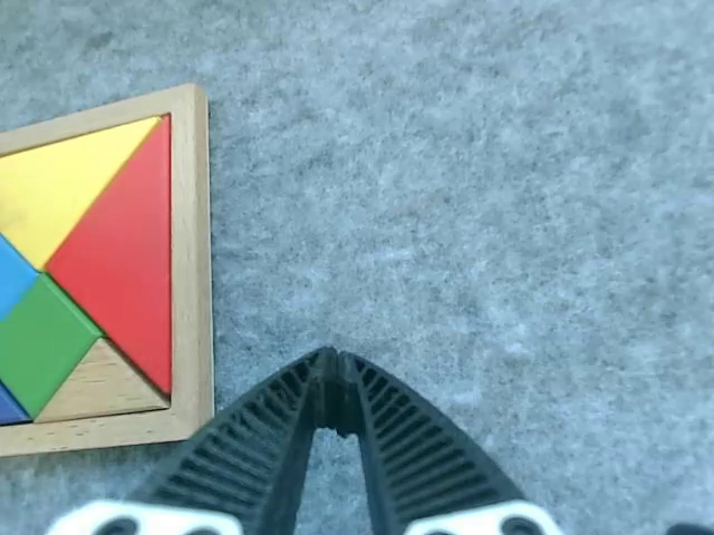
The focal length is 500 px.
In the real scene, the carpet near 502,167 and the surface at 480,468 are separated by 9 centimetres, point to point.
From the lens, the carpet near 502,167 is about 15 centimetres away.
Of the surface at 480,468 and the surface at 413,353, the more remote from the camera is the surface at 413,353.
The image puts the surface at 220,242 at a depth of 17 centimetres.
